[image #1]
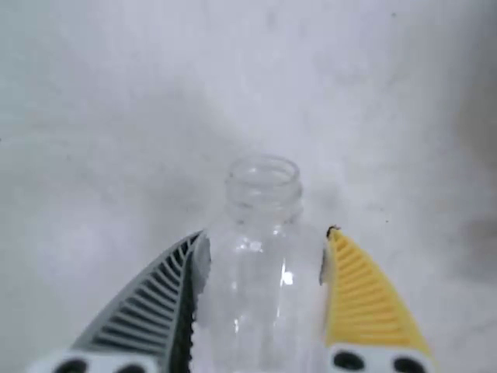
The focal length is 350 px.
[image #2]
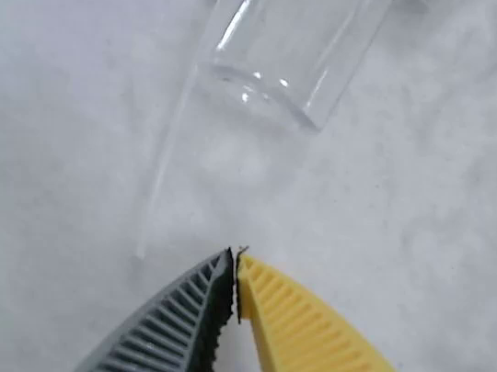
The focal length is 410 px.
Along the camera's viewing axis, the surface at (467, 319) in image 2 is 132 mm out.
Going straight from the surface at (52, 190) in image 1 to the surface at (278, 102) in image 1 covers 95 mm.
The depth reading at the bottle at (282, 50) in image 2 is 152 mm.
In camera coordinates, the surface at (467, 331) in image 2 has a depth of 132 mm.
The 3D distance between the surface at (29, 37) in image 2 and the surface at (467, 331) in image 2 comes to 193 mm.
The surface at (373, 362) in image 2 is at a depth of 88 mm.
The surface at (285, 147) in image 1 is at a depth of 132 mm.
